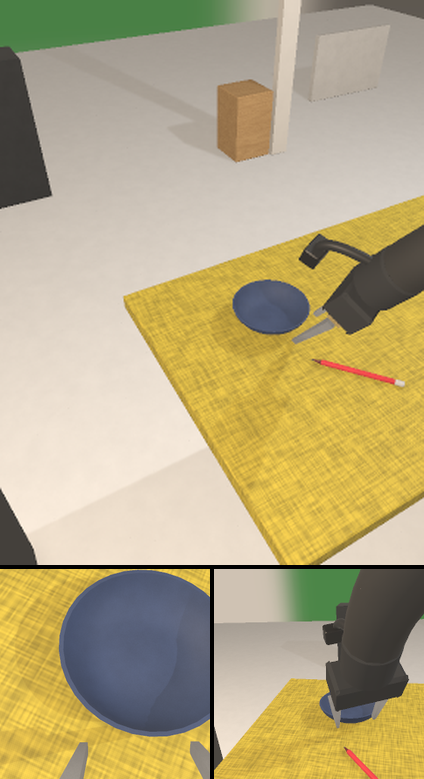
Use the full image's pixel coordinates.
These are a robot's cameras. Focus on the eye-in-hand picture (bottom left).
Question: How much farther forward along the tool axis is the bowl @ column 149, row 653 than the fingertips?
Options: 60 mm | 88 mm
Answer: 60 mm

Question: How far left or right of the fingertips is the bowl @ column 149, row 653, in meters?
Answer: right by 0.013 m

